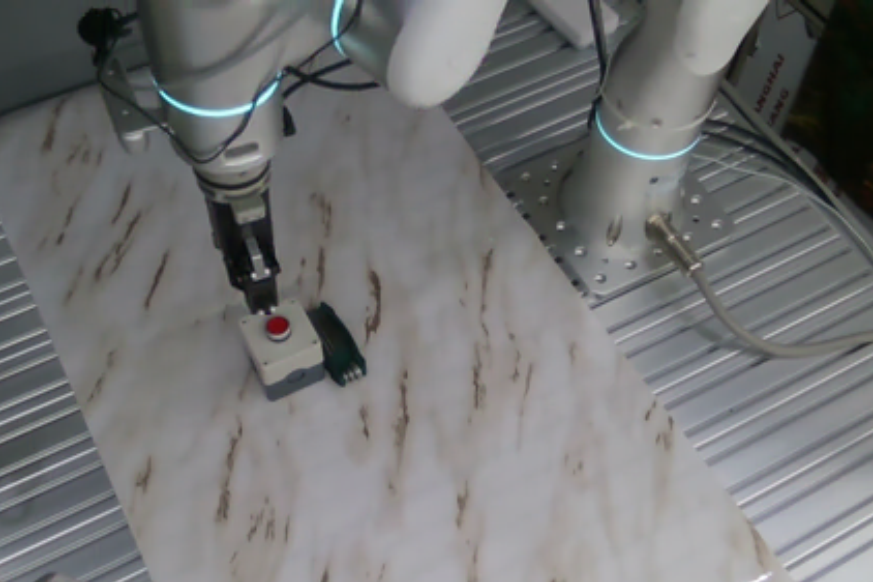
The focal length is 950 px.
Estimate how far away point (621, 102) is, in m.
1.049
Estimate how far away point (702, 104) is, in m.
1.033
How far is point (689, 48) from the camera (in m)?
0.942
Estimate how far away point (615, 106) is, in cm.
106.1
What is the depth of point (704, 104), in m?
1.037
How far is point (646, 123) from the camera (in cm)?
104.8
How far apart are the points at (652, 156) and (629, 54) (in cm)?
12.9
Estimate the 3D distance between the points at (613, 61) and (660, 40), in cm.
9.2
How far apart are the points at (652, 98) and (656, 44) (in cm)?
6.5
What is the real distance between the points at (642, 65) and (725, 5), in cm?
11.7
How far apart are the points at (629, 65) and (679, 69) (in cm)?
5.8
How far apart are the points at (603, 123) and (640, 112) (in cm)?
6.6
